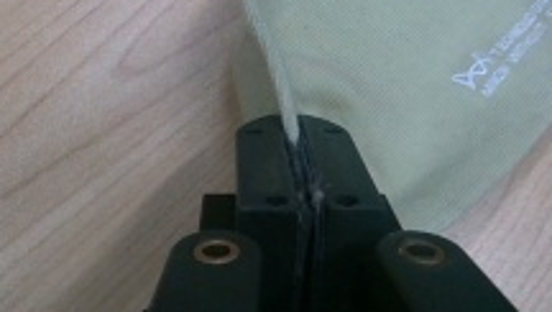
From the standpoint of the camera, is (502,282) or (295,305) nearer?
(295,305)

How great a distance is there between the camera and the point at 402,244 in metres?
0.07

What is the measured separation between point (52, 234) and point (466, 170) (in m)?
0.08

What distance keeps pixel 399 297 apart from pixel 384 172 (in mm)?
44

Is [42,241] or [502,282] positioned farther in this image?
[502,282]

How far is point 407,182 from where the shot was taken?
0.351 feet

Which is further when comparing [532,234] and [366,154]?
[532,234]

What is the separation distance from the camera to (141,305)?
100mm

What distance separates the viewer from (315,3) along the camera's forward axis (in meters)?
0.12

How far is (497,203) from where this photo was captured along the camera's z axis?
0.12 metres

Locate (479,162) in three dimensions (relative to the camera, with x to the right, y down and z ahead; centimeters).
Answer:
(4.1, 0.1, 11.6)

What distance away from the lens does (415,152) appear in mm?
112

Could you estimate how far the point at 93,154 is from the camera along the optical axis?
0.11m

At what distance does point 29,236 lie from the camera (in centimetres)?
9.9

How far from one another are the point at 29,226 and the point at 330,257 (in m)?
0.06

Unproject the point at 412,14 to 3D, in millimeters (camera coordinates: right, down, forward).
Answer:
(32, -34, 134)

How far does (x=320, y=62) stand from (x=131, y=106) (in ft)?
0.13

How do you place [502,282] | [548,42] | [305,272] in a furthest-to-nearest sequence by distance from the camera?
[548,42], [502,282], [305,272]

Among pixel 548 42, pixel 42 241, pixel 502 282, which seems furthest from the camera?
pixel 548 42

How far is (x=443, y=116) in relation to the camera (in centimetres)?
11.9

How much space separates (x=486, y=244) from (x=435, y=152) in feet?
0.08

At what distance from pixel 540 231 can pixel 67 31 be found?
0.11 metres

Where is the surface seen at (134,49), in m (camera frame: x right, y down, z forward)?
(-0.031, -0.023, 0.120)
